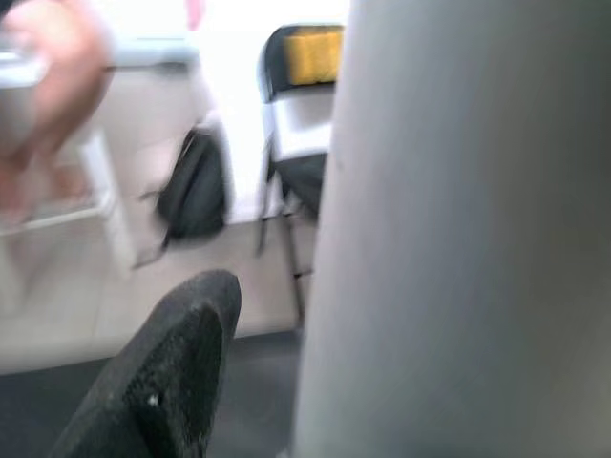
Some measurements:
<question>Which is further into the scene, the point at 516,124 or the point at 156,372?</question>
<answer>The point at 156,372</answer>
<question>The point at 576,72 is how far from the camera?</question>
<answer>0.026 m</answer>
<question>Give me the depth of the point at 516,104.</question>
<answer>0.028 m</answer>
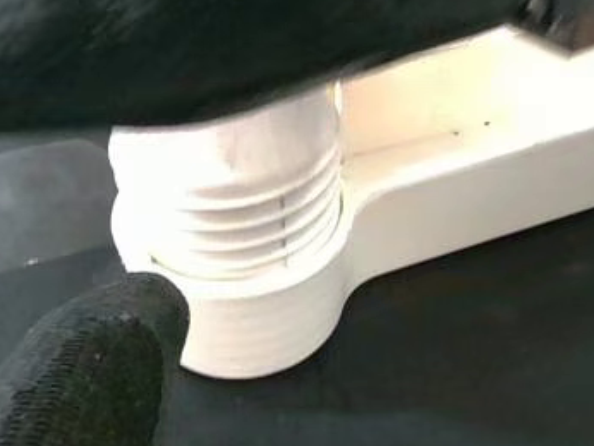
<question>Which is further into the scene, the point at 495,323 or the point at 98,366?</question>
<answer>The point at 495,323</answer>
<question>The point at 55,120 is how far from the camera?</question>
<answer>0.066 m</answer>
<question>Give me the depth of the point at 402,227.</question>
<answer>0.182 m</answer>
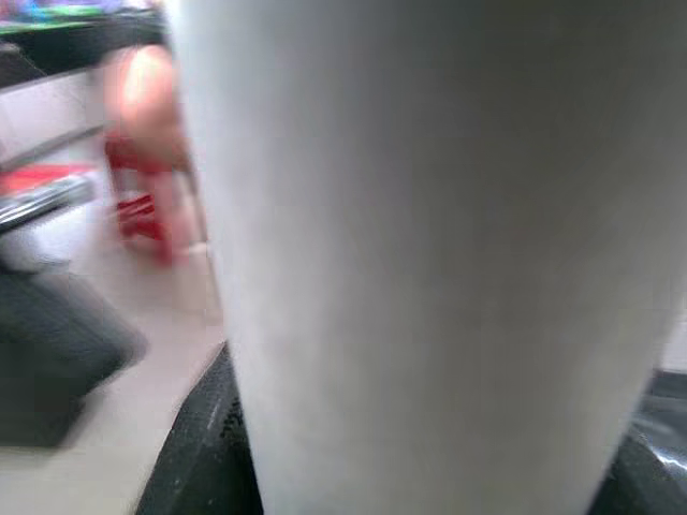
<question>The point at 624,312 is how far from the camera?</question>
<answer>0.048 m</answer>
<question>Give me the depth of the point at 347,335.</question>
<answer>0.049 m</answer>
